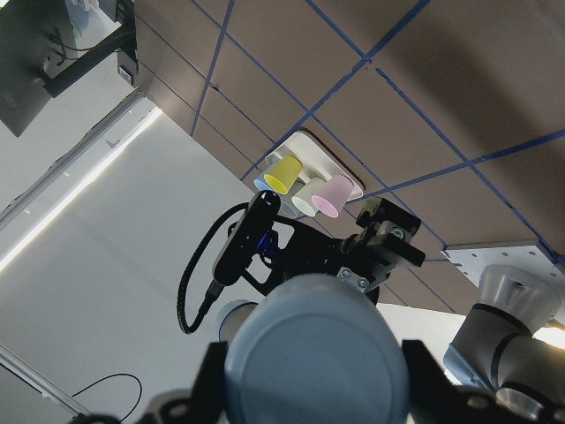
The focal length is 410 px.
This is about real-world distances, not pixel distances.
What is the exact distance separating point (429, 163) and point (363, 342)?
2.182ft

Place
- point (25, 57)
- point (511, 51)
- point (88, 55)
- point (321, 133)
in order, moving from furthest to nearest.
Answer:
point (88, 55), point (25, 57), point (321, 133), point (511, 51)

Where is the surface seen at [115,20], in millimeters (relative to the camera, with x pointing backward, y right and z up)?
(-1205, -498, 563)

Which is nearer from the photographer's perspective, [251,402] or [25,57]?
[251,402]

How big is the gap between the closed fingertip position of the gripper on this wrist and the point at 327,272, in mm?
143

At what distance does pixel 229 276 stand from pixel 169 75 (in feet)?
3.23

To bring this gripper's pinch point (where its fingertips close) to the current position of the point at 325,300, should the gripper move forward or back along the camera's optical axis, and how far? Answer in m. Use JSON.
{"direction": "back", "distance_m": 0.029}

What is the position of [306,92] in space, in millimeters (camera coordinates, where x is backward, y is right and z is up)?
(-809, 44, 236)

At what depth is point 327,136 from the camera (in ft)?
2.91

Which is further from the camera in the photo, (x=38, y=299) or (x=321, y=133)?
(x=38, y=299)

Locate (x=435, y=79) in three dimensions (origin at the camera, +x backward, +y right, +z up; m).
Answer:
(-0.581, 0.214, 0.187)

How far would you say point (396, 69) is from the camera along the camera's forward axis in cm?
61.1

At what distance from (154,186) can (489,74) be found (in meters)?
2.30

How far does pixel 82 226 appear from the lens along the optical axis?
2421 millimetres

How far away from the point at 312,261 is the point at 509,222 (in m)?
0.55

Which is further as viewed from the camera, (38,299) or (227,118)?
(38,299)

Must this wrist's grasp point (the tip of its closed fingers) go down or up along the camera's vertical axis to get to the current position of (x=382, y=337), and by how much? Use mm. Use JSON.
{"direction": "up", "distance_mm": 18}

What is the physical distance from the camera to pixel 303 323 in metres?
0.13

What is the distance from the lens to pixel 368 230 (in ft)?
0.84

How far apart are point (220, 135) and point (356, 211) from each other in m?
0.50

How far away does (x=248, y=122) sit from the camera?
108.8 cm

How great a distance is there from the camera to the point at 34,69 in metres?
1.11

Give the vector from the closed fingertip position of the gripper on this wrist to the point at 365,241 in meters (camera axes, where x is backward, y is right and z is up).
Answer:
(-0.093, 0.038, 0.039)

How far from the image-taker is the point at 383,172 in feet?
2.82

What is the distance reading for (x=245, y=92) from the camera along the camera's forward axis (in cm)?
96.7

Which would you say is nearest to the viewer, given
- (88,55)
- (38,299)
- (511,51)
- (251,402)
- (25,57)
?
(251,402)

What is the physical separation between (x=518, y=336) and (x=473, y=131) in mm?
384
